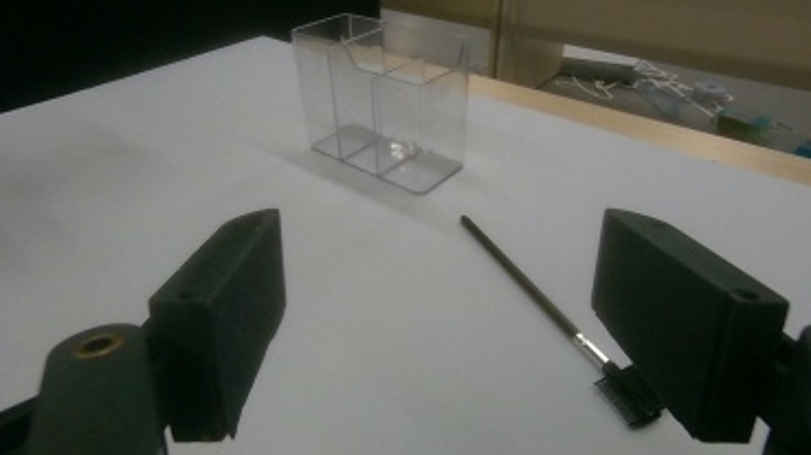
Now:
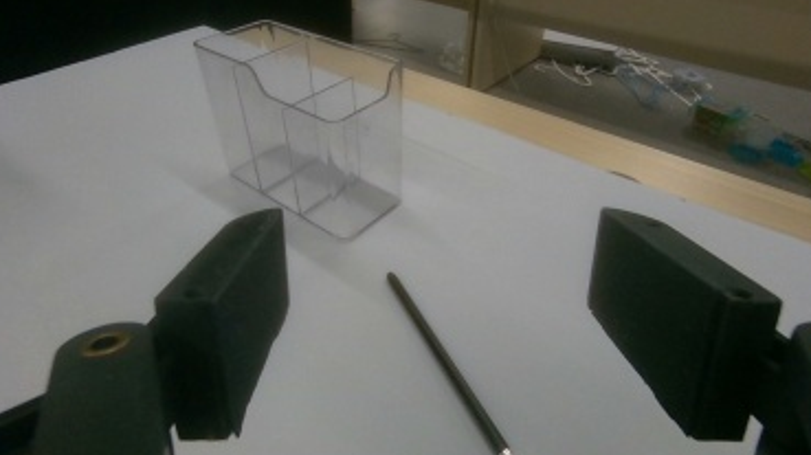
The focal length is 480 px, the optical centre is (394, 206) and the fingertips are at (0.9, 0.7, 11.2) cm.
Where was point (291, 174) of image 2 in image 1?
[367, 145]
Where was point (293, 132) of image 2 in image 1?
[379, 100]
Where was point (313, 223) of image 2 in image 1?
[390, 181]
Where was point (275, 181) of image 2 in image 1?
[353, 151]
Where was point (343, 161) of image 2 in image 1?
[415, 131]
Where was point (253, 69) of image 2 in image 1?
[346, 47]
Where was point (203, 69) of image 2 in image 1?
[297, 54]
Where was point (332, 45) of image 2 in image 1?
[407, 29]
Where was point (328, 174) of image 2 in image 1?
[400, 144]
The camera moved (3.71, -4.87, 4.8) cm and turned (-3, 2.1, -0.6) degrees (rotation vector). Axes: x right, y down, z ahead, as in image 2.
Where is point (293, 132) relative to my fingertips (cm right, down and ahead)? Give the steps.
Same point in image 1: (379, 100)
Lens distortion: small
With the camera's turn undone = (379, 100) rotated by (3, -2.1, 0.6) degrees = (362, 73)
Shift in x = 362 - 293 = 69 px
Pixels from centre = 362 - 394 = -32 px
Depth = (focal length * move right - pixels from centre * move ahead) / shift = (480 * 3.71 - (-32) * 4.8) / 69 = (1780.8 - (-153.6)) / 69 = 1934.4 / 69 = 28.0 cm
Right of the camera = (x - centre x) * depth / focal length = (293 - 394) * 28.0 / 480 = -5.9 cm
Down from the camera = (y - centre y) * depth / focal length = (132 - 206) * 28.0 / 480 = -4.3 cm
From the fingertips = (right, down, depth) - fingertips = (-5.9, -4.3, 28.0) - (0.9, 0.7, 11.2) = (-6.8, -5.0, 16.8) cm
Would closing now pinch that exact spot? no
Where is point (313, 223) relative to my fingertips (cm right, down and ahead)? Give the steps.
Same point in image 1: (390, 181)
Lens distortion: small
With the camera's turn undone = (390, 181) rotated by (3, -2.1, 0.6) degrees = (373, 156)
Shift in y = 156 - 223 = -67 px
Pixels from centre = 156 - 206 = -50 px
Depth = (focal length * move down - pixels from centre * move ahead) / shift = (480 * (-4.87) - (-50) * 4.8) / (-67) = (-2337.6 - (-240)) / (-67) = -2097.6 / (-67) = 31.3 cm
Right of the camera = (x - centre x) * depth / focal length = (313 - 394) * 31.3 / 480 = -5.3 cm
Down from the camera = (y - centre y) * depth / focal length = (223 - 206) * 31.3 / 480 = 1.1 cm
From the fingertips = (right, down, depth) - fingertips = (-5.3, 1.1, 31.3) - (0.9, 0.7, 11.2) = (-6.2, 0.4, 20.1) cm
Would closing now pinch that exact spot? no
